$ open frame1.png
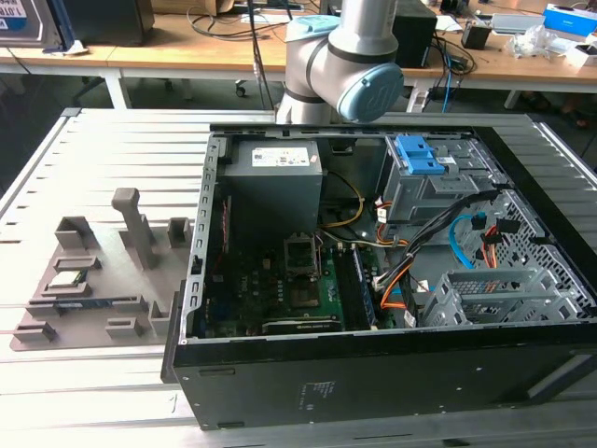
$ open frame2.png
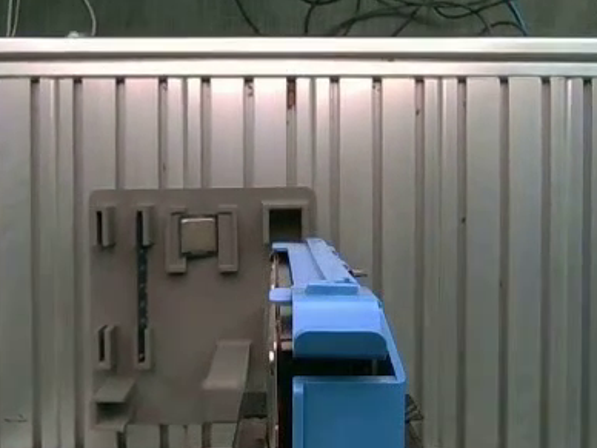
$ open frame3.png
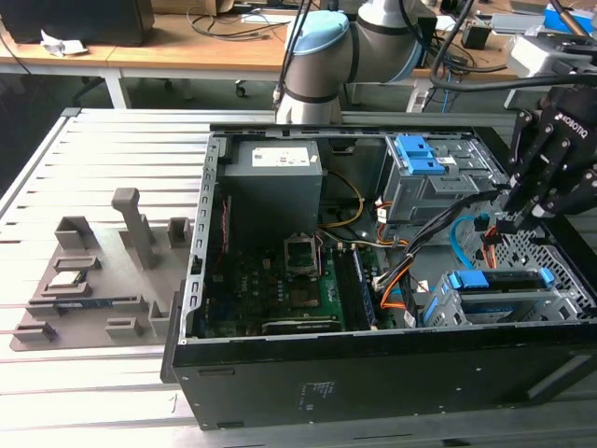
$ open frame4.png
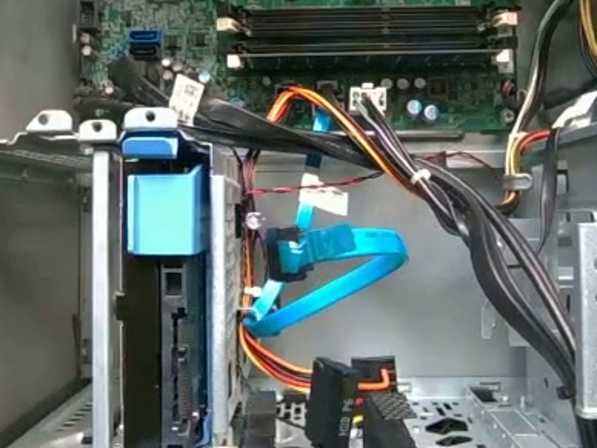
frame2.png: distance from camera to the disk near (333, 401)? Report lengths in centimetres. 11.3 centimeters from the camera.
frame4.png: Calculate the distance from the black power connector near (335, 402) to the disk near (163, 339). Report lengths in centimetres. It's about 6.5 centimeters.
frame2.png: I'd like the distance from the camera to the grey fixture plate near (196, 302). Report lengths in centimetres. It's 56.7 centimeters away.
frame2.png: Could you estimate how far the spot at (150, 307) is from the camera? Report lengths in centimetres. 56.6 centimeters from the camera.
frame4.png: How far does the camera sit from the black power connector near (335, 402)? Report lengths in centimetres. 17.2 centimeters.
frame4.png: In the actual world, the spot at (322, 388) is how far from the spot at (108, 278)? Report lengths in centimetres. Looks like 8.0 centimeters.
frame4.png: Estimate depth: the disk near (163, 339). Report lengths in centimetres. The depth is 20.4 centimeters.
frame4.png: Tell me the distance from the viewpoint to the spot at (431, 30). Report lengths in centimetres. Estimated at 32.7 centimeters.
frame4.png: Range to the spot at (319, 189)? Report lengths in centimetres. 29.1 centimeters, roughly.
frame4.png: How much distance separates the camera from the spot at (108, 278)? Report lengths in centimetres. The spot at (108, 278) sits about 20.2 centimeters away.
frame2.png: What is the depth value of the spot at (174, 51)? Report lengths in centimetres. Close to 55.8 centimeters.
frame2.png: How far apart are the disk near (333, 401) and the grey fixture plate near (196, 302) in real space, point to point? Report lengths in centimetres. Roughly 46.7 centimeters.
